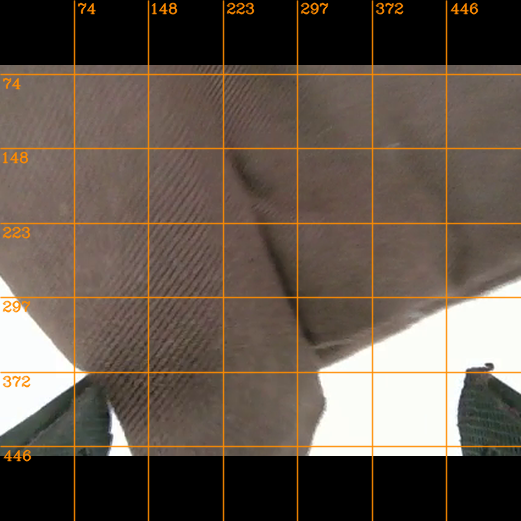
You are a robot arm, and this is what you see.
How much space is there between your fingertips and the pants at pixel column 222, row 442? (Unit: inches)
0.6 inches
